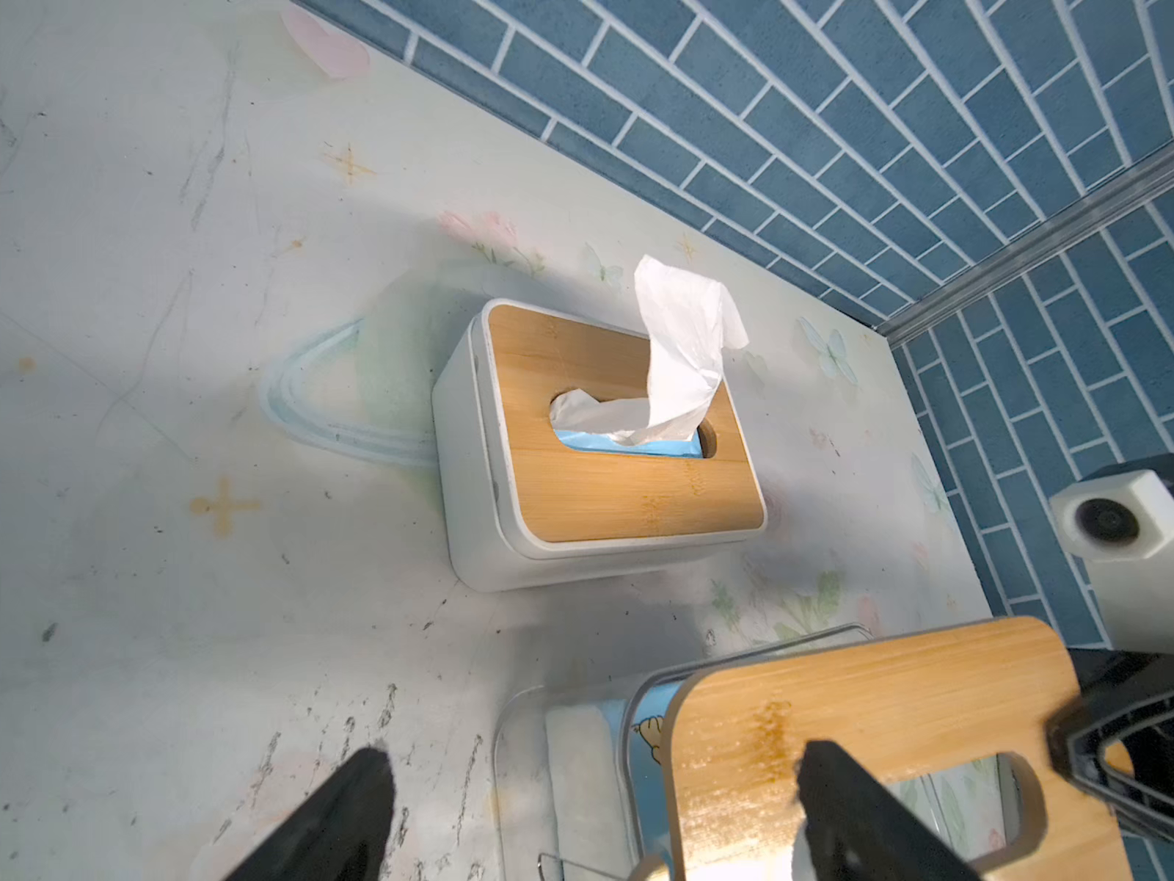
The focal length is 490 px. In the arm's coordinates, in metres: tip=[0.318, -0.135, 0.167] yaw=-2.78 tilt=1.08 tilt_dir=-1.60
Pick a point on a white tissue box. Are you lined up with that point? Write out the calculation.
White tissue box: at (555, 515)
Going straight down, the gripper lands at: (382, 752)
Gap right in the picture ≈ 0.038 m
Gap up in the picture ≈ 0.084 m
Picture right, in the arm's axes = (cos(yaw), sin(yaw)) = (cos(-2.78), sin(-2.78)) = (-0.935, -0.354)
Picture up, in the arm's axes = (-sin(yaw), cos(yaw)) = (0.354, -0.935)
Move = gap right × picture right + gap up × picture up = 0.038 × (-0.935, -0.354) + 0.084 × (0.354, -0.935) = (-0.006, -0.092) m
New position = tip + move = (0.318, -0.135) + (-0.006, -0.092) = (0.312, -0.227) m
Length of the move = √((-0.006)² + (-0.092)²) = 0.092 m
Lined up (within 0.02 m)? 0.092 ≥ 0.02, so no
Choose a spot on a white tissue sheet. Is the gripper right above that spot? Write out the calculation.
White tissue sheet: at (682, 301)
Going straight down, the gripper lands at: (382, 752)
Gap right in the picture ≈ 0.053 m
Gap up in the picture ≈ 0.151 m
Picture right, in the arm's axes = (cos(yaw), sin(yaw)) = (cos(-2.78), sin(-2.78)) = (-0.935, -0.354)
Picture up, in the arm's axes = (-sin(yaw), cos(yaw)) = (0.354, -0.935)
Move = gap right × picture right + gap up × picture up = 0.053 × (-0.935, -0.354) + 0.151 × (0.354, -0.935) = (0.004, -0.160) m
New position = tip + move = (0.318, -0.135) + (0.004, -0.160) = (0.322, -0.295) m
Length of the move = √(0.004² + (-0.160)²) = 0.160 m
Lined up (within 0.02 m)? 0.160 ≥ 0.02, so no
